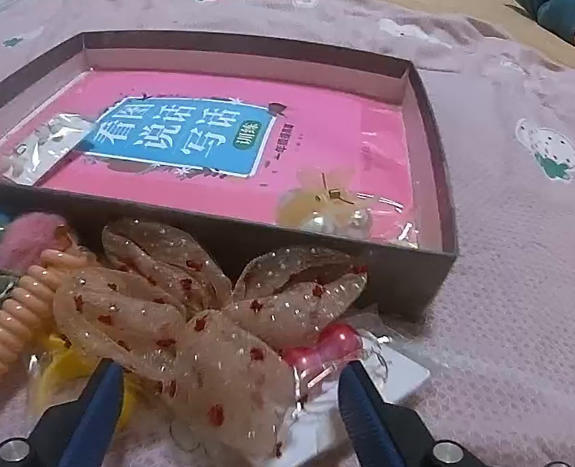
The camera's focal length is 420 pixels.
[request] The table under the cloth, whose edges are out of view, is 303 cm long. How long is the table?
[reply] 303 cm.
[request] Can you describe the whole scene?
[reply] A shallow open container with a dark rim sits on a soft, pale cloth, with a pink surface and a blue panel of white Chinese writing inside it. Several small colourful items, some in clear plastic, lie in front of it. Two dark gripper fingers reach in from the bottom edge.
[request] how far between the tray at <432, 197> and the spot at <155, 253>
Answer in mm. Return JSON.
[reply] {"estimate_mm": 138}
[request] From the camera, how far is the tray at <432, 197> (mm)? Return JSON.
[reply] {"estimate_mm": 207}
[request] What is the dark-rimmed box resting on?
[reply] A soft, patterned cloth.
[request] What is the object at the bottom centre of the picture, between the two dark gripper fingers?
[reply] It is a sheer, peach-coloured fabric bow with small dark red spots.
